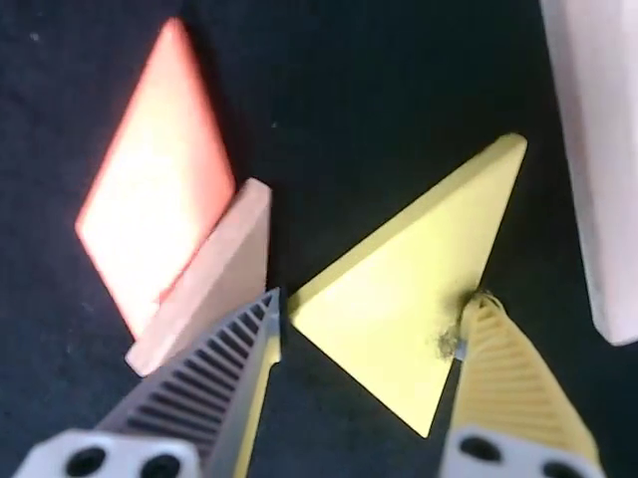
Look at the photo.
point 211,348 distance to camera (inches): 3.9
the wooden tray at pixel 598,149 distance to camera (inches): 3.7
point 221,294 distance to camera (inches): 3.9
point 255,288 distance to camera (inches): 4.2
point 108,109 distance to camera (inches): 3.5
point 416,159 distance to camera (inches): 3.8
